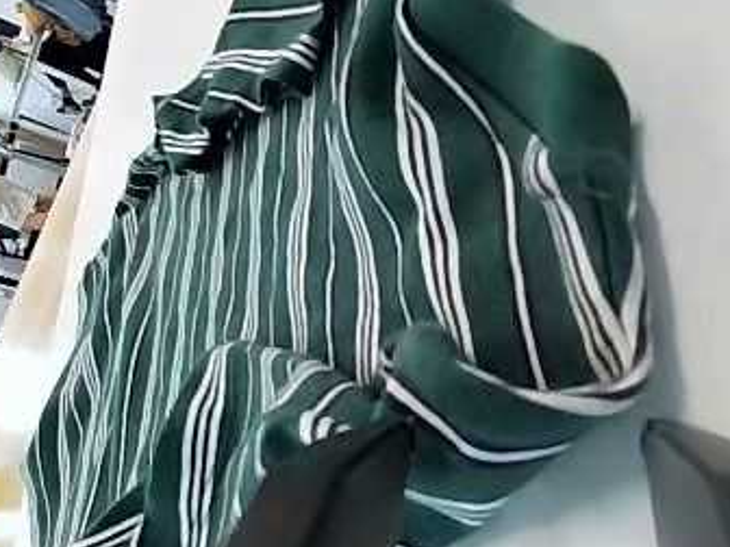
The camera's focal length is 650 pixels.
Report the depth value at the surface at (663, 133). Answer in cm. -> 10.8 cm.
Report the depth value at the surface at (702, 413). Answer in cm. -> 8.6 cm.
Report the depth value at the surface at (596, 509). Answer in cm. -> 9.5 cm.
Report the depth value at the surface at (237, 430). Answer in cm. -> 19.6 cm.
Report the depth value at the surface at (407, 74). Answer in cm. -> 16.0 cm.
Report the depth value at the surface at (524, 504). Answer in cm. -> 11.4 cm.
